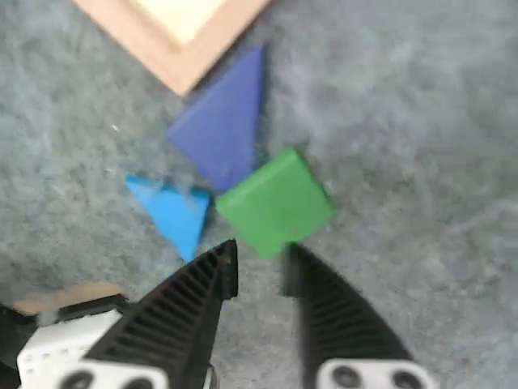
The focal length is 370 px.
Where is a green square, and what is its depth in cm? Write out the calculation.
Position in the image: (275, 203)
Opposite edges: (237, 234), (315, 180)
Size in pixels = √((315 − 237)² + (234 − 180)²) = 95 px
Real size ≈ 3.7 cm
Depth = focal length × real size / size in pixels = 370 × 3.7 / 95 = 14.4 cm
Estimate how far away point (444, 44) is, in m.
0.120
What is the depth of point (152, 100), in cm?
13.4
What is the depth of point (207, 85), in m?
0.131
